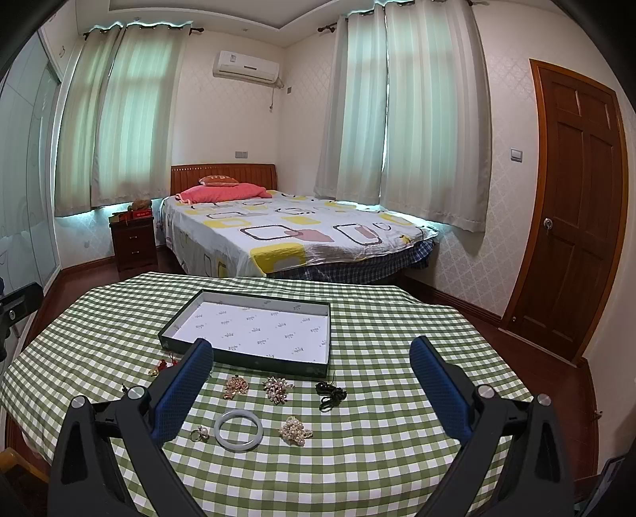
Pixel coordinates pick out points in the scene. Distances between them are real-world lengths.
Question: Next, the distance between the spot at pixel x=477, y=136 and the spot at pixel x=340, y=252. Round it. Don't use digits.
Answer: one hundred twenty-eight centimetres

Question: Next, the distance between the spot at pixel x=175, y=219 and the spot at pixel x=475, y=262. Round it. Don't use digits.
Answer: two hundred twenty-five centimetres

Question: Next, the distance between the spot at pixel x=349, y=189 and the spot at pixel x=415, y=391. Round it. Don't use digits.
Answer: one hundred ninety-seven centimetres

Question: What depth does the camera see the spot at pixel x=308, y=179 at? Round it. Don't use digits.
Answer: two hundred sixty-three centimetres

Question: Depth-wise, the spot at pixel x=175, y=219 or the spot at pixel x=340, y=252: which comes first?
Answer: the spot at pixel x=340, y=252

Question: How far does the spot at pixel x=349, y=189 lie from the point of view of this shot? Round it. Don't use digits.
Answer: two hundred eight centimetres

